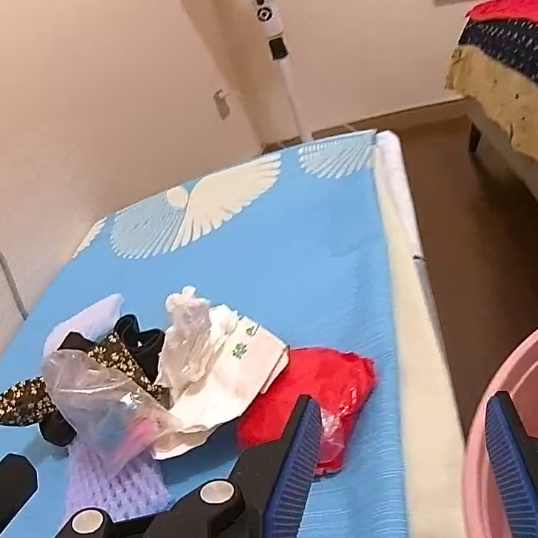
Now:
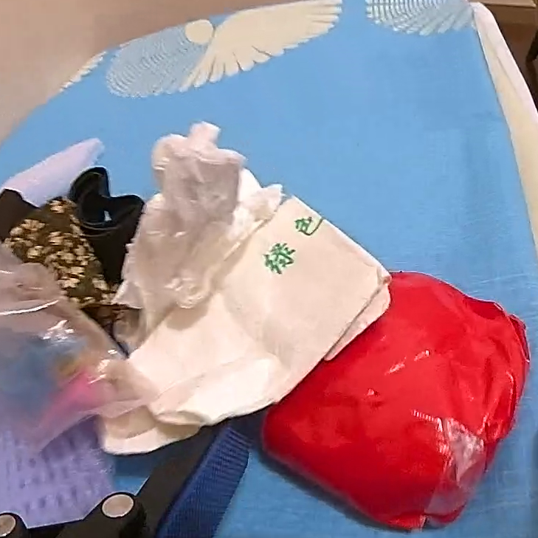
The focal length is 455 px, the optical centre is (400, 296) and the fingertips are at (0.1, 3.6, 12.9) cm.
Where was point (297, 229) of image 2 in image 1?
[247, 334]
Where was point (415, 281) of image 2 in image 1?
[312, 349]
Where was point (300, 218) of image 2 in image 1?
[248, 328]
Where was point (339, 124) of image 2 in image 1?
[280, 262]
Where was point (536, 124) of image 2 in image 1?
[409, 232]
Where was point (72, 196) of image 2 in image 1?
[117, 333]
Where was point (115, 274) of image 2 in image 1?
[152, 371]
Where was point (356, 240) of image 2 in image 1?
[274, 333]
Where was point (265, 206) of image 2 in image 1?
[229, 324]
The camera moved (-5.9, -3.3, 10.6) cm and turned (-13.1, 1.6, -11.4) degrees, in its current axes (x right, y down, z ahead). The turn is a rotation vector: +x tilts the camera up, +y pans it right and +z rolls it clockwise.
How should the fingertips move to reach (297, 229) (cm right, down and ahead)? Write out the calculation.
Match in image 1: (247, 334)
Lens distortion: too large to triangulate
Depth ~ 13.8 cm
Right of the camera = (x - centre x) * depth / focal length = (297 - 400) * 13.8 / 455 = -3.1 cm
Down from the camera = (y - centre y) * depth / focal length = (229 - 296) * 13.8 / 455 = -2.0 cm
From the fingertips = (right, down, depth) - fingertips = (-3.1, -2.0, 13.8) - (0.1, 3.6, 12.9) = (-3.2, -5.6, 0.9) cm
If I closed now, would that point be between the fingertips? no
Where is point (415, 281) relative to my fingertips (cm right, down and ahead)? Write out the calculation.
Match in image 1: (312, 349)
Lens distortion: small
Corrected for the turn = (312, 349) rotated by (13.1, -1.6, 11.4) degrees = (300, 225)
Parallax in x = 300 - 415 = -115 px
Pixels from centre = 300 - 400 = -100 px
Depth = (focal length * move right - pixels from centre * move ahead) / parallax = (455 * (-5.9) - (-100) * 10.6) / (-115) = (-2684.5 - (-1060)) / (-115) = -1624.5 / (-115) = 14.1 cm
Right of the camera = (x - centre x) * depth / focal length = (415 - 400) * 14.1 / 455 = 0.5 cm
Down from the camera = (y - centre y) * depth / focal length = (281 - 296) * 14.1 / 455 = -0.5 cm
From the fingertips = (right, down, depth) - fingertips = (0.5, -0.5, 14.1) - (0.1, 3.6, 12.9) = (0.4, -4.1, 1.2) cm
If I closed now, would that point be between the fingertips? no
